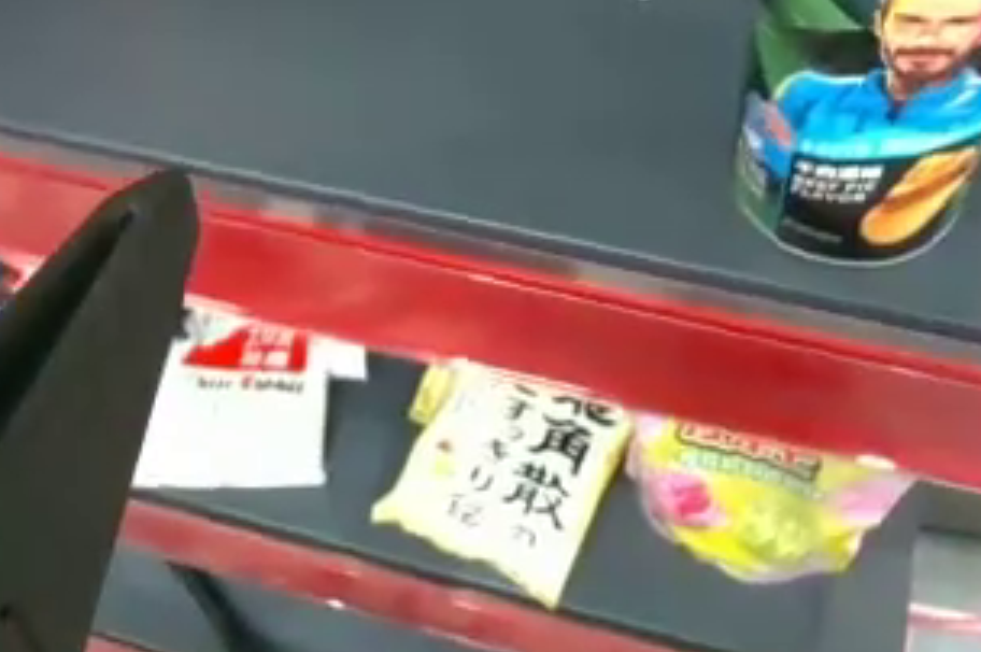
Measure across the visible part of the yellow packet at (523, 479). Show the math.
Physical span ≈ 12.3 cm
Edges: (420, 434), (594, 511)
Span in pixels = √((594 − 420)² + (511 − 434)²) = 190 px
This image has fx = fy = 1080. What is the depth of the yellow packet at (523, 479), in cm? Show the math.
Depth = focal length × physical span / span in pixels = 1080 × 12.3 / 190 = 69.9 cm
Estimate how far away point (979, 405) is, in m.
0.29
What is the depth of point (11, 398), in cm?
8.9
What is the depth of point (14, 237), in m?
0.36
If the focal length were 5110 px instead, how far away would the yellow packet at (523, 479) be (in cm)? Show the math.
Depth = focal length × physical span / span in pixels = 5110 × 12.3 / 190 = 330.8 cm
